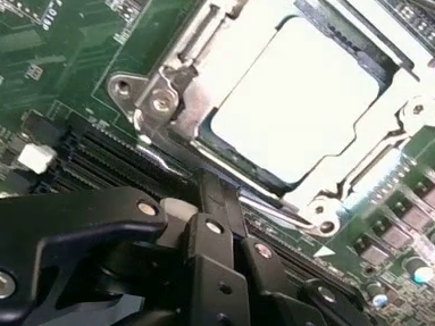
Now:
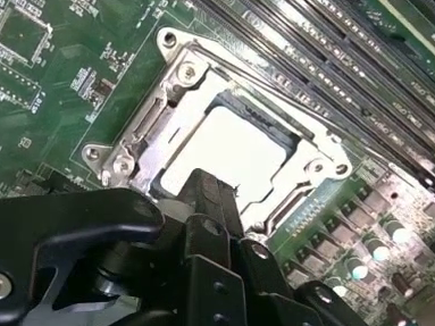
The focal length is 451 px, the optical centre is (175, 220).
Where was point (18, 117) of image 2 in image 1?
[25, 35]
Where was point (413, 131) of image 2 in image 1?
out of view
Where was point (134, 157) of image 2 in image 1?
[178, 91]
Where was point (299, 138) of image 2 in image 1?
[396, 67]
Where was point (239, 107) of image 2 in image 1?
[319, 22]
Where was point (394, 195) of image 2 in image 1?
out of view
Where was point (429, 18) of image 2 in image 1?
out of view
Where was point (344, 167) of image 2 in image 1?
out of view
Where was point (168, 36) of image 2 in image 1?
out of view
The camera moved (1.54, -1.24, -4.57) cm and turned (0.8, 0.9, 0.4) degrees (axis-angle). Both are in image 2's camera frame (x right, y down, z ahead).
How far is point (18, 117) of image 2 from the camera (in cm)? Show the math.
Same point in image 1: (25, 35)
Lens distortion: small
Corrected for the turn = (25, 35) rotated by (-0.8, -0.9, -0.4) degrees = (17, 42)
Shift in y = 42 - 117 = -75 px
Pixels from centre = 42 - 220 = -178 px
Depth = (focal length × move down - pixels from centre × move ahead) / shift = (451 × (-1.24) - (-178) × (-4.57)) / (-75) = (-559.24 - 813.46) / (-75) = -1372.7 / (-75) = 18.3 cm
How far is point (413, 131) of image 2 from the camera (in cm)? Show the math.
Same point in image 1: out of view, so can't triangulate
Estimated depth ≈ 19.1 cm
